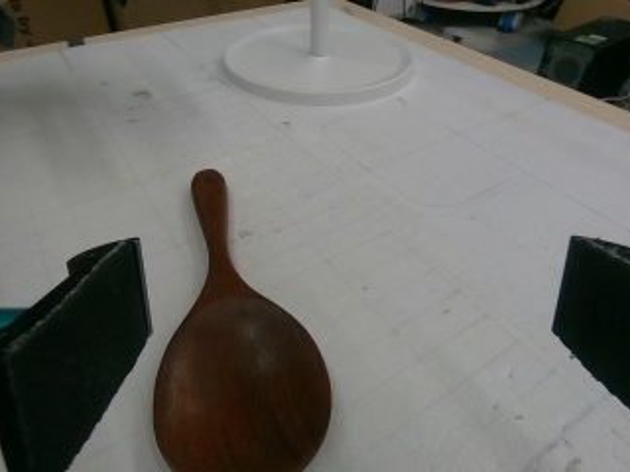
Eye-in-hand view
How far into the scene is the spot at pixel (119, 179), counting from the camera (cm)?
approx. 30.6 centimetres

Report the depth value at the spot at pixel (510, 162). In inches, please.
approx. 12.9 inches

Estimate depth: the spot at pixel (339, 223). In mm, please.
approx. 273 millimetres

